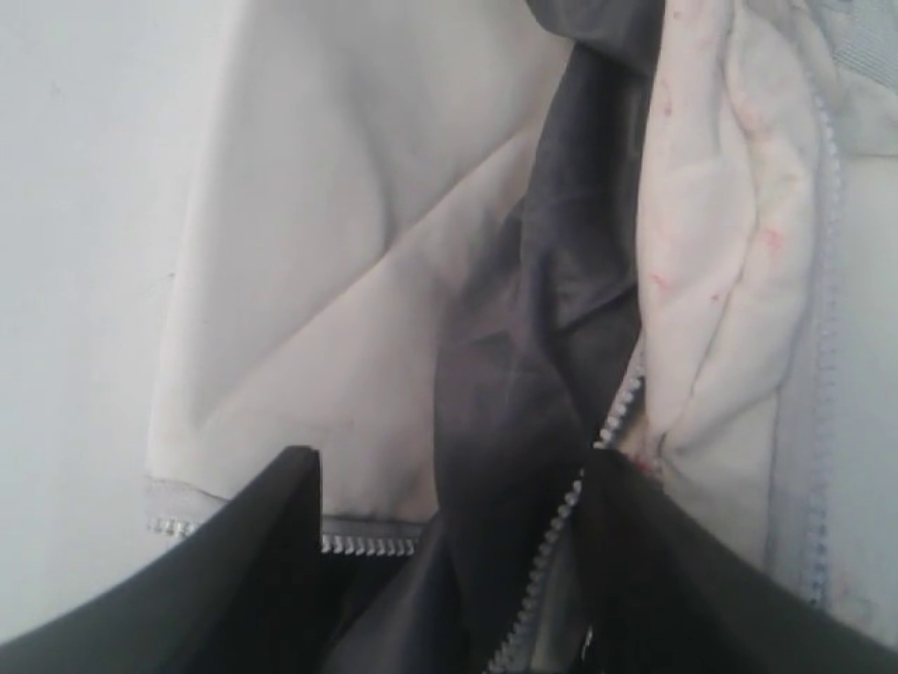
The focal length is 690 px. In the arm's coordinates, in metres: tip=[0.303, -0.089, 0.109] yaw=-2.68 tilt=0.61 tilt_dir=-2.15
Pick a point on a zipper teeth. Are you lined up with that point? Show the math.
Zipper teeth: pixel (512, 642)
Where the gripper would land if lowered straight down: (328, 420)
Error right in the picture ≈ 0.029 m
Error up in the picture ≈ -0.047 m
Picture right, in the arm's axes = (cos(yaw), sin(yaw)) = (cos(-2.68), sin(-2.68)) = (-0.895, -0.445)
Picture up, in the arm's axes = (-sin(yaw), cos(yaw)) = (0.445, -0.895)
Move = error right · picture right + error up · picture up = 0.029 · (-0.895, -0.445) + (-0.047) · (0.445, -0.895) = (-0.047, 0.029) m
New position = tip + move = (0.303, -0.089) + (-0.047, 0.029) = (0.256, -0.060) m
Distance to move = √((-0.047)² + 0.029²) = 0.055 m
Lined up (within 0.02 m)? 0.055 ≥ 0.02, so no
